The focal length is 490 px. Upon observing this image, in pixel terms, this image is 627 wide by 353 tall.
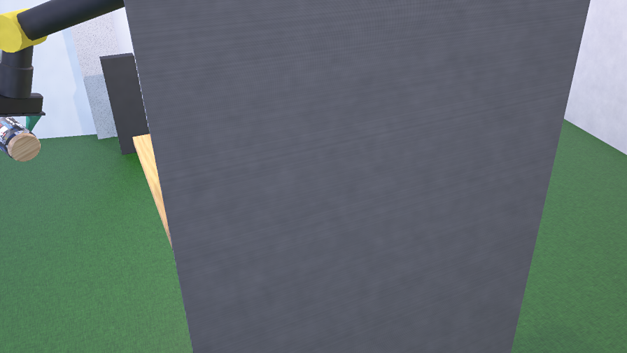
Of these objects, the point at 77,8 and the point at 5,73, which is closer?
the point at 77,8

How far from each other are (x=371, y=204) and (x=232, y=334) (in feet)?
1.383

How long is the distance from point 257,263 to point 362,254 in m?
0.266

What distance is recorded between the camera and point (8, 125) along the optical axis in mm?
1047

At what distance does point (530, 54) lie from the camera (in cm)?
111.4

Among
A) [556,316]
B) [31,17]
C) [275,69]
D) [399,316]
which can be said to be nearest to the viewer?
[275,69]

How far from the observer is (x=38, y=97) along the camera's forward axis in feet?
3.520

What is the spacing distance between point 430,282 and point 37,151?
100.9 cm

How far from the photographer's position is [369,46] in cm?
92.2

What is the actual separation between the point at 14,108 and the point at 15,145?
0.084 meters

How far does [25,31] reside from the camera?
955mm

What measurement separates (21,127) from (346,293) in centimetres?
82.1

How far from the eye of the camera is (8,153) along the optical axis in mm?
1034

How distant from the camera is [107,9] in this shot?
0.891 m

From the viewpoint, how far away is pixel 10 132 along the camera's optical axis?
1.030m

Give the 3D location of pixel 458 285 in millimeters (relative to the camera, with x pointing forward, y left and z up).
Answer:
(1362, -405, -305)

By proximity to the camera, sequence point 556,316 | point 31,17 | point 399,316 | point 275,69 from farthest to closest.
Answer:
1. point 556,316
2. point 399,316
3. point 31,17
4. point 275,69

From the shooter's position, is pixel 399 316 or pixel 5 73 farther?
pixel 399 316

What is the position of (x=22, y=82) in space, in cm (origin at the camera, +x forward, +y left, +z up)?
(101.2, 60.6, 19.5)

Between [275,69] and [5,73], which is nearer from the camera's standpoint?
[275,69]

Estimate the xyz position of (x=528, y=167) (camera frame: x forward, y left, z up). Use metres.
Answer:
(1.281, -0.567, 0.023)

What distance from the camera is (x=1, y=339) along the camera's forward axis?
6.628 feet

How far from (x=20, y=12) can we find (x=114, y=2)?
0.777 ft
